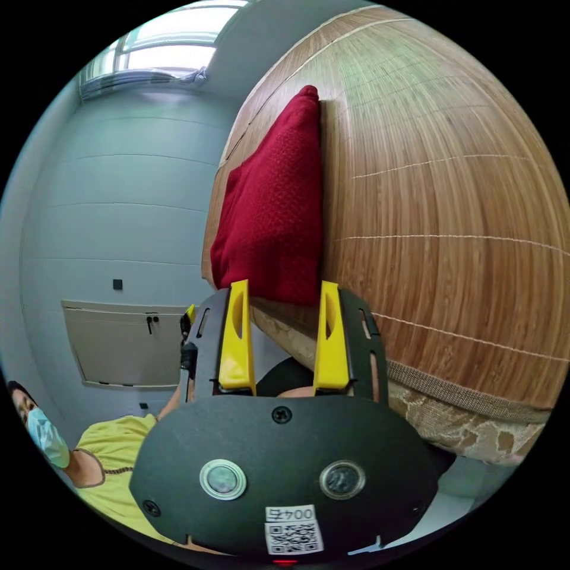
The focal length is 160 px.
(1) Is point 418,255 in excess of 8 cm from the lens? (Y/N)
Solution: Y
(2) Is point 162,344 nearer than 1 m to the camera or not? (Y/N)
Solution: N
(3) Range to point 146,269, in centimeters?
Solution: Approximately 141.9 cm.
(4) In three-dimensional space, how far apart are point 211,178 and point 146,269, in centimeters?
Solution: I'd say 127.9 cm.
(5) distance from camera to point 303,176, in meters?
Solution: It's roughly 0.179 m from the lens.
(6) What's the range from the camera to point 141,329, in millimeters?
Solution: The depth is 1438 mm.
